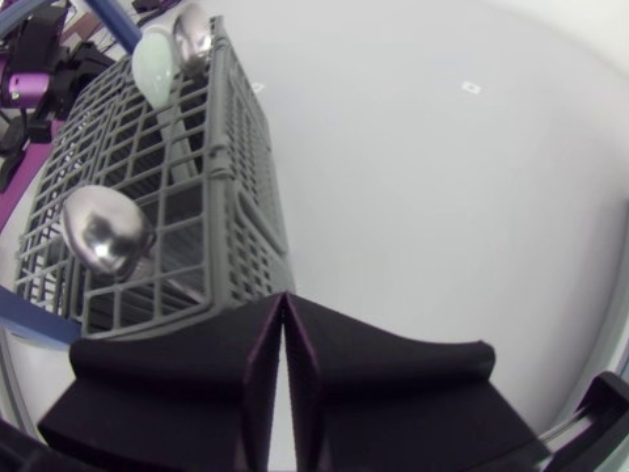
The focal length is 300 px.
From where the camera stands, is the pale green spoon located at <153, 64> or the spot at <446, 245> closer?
The pale green spoon located at <153, 64> is closer to the camera.
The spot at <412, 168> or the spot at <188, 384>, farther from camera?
The spot at <412, 168>, I'd say.
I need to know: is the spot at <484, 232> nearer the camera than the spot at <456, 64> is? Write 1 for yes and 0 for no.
1
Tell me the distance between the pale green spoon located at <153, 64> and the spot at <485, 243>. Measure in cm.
Just about 24.1 centimeters.
